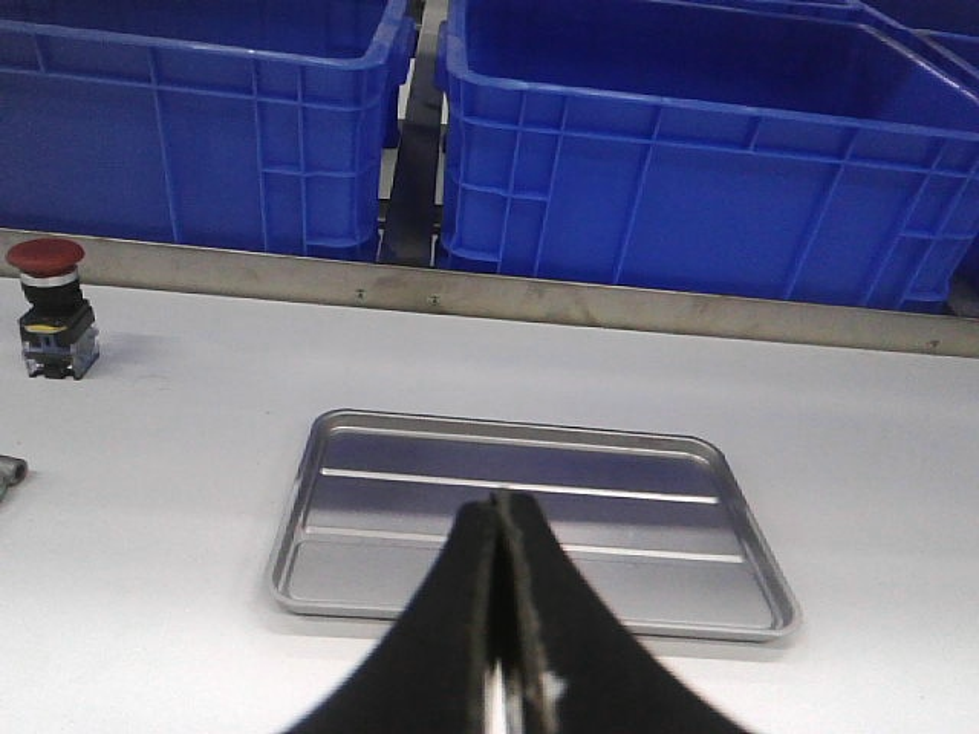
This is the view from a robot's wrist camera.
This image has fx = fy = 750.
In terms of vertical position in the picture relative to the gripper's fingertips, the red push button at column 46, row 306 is further up.
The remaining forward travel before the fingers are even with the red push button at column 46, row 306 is 31.4 cm.
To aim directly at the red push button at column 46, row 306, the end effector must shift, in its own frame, down.
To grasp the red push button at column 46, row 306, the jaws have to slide left.
